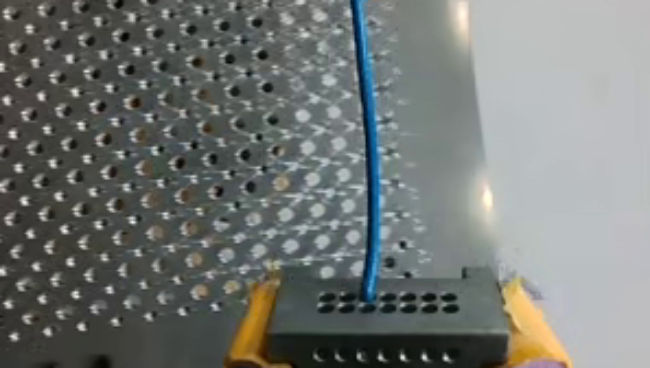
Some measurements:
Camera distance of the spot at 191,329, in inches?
16.2 inches
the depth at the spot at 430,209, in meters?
0.416 meters
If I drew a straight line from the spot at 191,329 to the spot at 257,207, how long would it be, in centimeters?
8.6 centimeters
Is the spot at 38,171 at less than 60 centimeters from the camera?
yes
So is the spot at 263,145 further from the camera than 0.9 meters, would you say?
no
